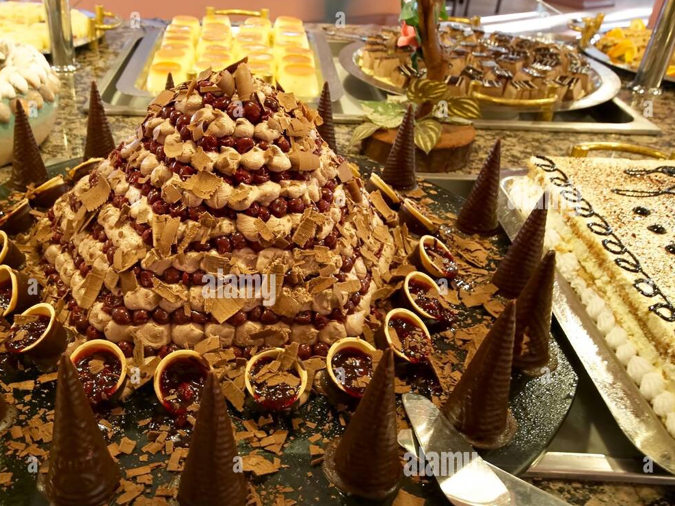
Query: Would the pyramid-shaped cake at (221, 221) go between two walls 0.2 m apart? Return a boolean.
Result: false
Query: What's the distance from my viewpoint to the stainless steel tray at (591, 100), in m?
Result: Looks like 1.273 m.
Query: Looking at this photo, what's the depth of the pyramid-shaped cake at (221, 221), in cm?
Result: The pyramid-shaped cake at (221, 221) sits about 69.1 cm away.
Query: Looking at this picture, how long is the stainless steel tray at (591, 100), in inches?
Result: Somewhere around 18.9 in.
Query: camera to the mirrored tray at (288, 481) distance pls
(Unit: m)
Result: About 0.605 m from the camera.
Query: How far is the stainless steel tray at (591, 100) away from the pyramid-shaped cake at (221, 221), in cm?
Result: 87.0 cm or so.
